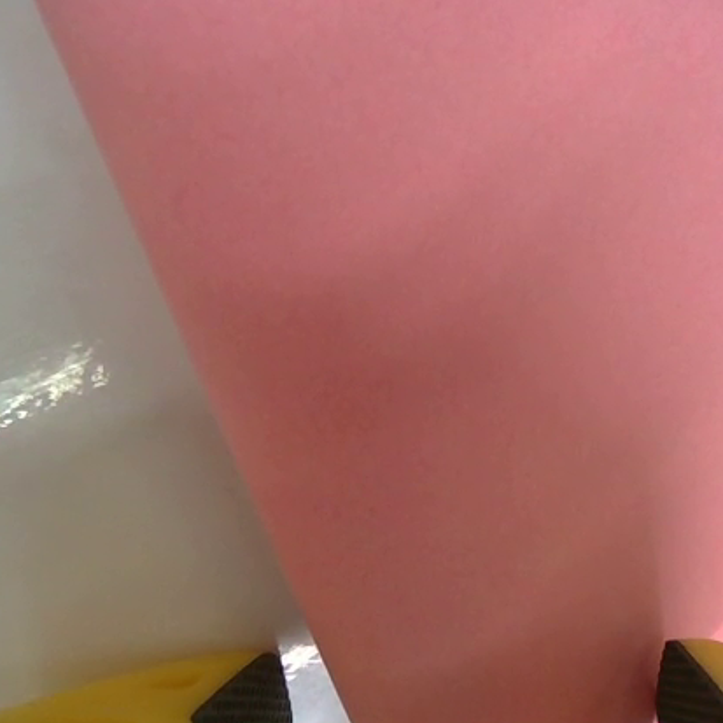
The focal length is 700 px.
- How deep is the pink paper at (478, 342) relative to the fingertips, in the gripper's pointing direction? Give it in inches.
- 0.4 inches in the pointing direction.
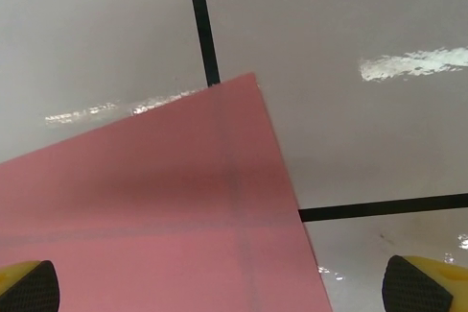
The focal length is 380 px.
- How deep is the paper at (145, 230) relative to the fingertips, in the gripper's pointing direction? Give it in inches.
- 1.2 inches in the pointing direction.
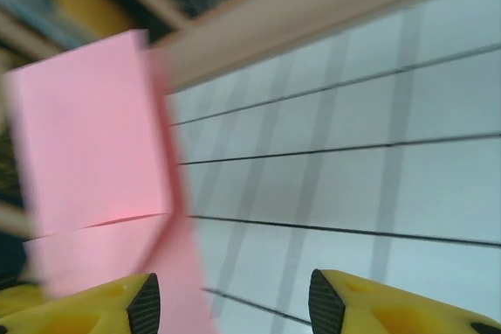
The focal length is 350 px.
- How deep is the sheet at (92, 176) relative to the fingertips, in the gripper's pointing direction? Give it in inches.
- 3.9 inches in the pointing direction.
